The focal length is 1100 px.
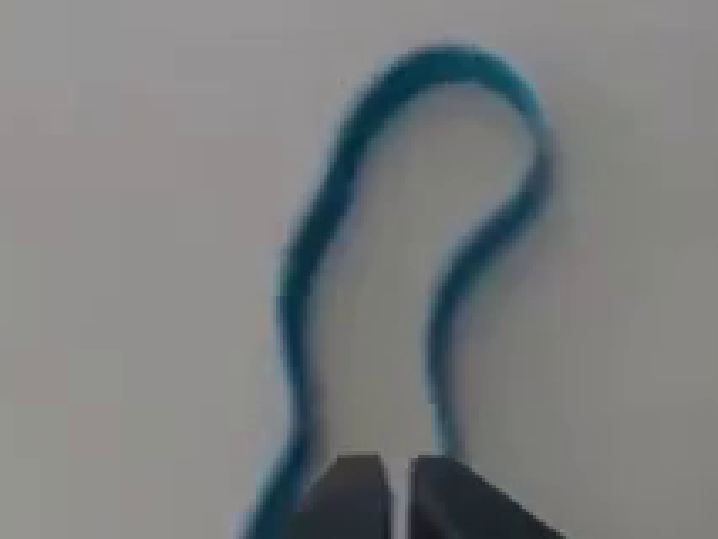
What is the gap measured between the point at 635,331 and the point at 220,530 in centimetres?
8.8

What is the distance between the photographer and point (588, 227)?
0.738 feet

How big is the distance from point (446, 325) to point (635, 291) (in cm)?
3.7

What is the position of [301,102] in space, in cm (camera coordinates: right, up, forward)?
(-1.3, 3.7, 24.6)

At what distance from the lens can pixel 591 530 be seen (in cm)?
19.8

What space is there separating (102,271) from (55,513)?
0.174 feet

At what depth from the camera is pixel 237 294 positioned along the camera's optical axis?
0.227 meters

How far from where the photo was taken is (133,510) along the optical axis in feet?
0.683

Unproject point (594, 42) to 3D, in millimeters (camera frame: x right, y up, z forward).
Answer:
(51, 50, 245)

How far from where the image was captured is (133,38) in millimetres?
261

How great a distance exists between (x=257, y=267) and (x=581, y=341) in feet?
0.221

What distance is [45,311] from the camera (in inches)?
9.06

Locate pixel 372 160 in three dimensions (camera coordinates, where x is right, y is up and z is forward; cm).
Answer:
(0.2, 2.3, 23.8)

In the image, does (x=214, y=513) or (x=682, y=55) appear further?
(x=682, y=55)

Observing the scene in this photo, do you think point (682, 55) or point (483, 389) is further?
point (682, 55)

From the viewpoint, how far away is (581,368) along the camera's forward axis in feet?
0.695

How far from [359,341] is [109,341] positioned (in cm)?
5.2

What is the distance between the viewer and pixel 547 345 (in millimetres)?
215

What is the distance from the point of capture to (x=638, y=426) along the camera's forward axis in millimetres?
206

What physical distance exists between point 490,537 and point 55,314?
0.535 feet
